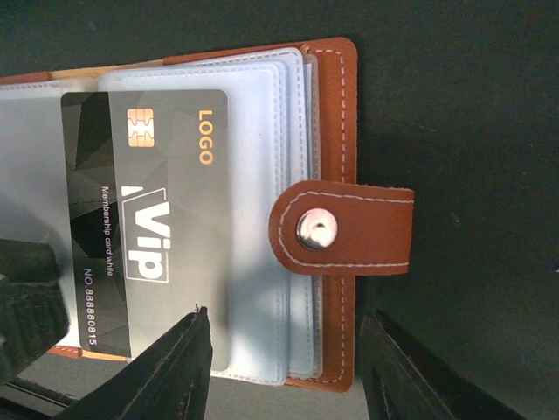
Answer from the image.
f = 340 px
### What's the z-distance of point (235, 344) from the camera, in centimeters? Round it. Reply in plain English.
In camera coordinates, point (235, 344) has a depth of 11 cm.

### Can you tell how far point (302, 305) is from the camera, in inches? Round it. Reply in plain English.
The distance from the camera to point (302, 305) is 4 in.

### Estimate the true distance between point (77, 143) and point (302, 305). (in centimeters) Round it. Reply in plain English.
In the real scene, point (77, 143) and point (302, 305) are separated by 9 cm, point to point.

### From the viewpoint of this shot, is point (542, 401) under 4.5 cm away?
No

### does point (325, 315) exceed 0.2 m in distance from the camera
No

